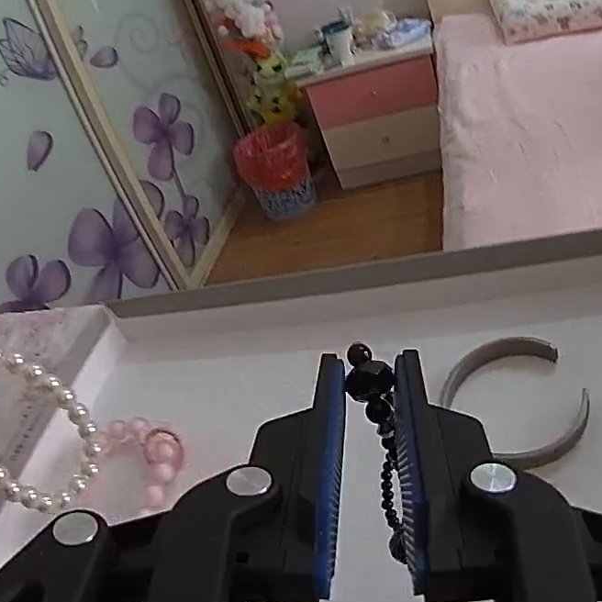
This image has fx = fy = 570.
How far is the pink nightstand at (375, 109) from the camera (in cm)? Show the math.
Real size ≈ 45.8 cm
Edge pixels: (363, 52), (391, 178)
Size in pixels = sqrt((391 - 363)^2 + (178 - 52)^2) = 129 px
Depth = focal length * real size / size in pixels = 570 * 45.8 / 129 = 202.4 cm
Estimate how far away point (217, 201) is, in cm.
206.6
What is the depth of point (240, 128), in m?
2.333
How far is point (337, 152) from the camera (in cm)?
200.7
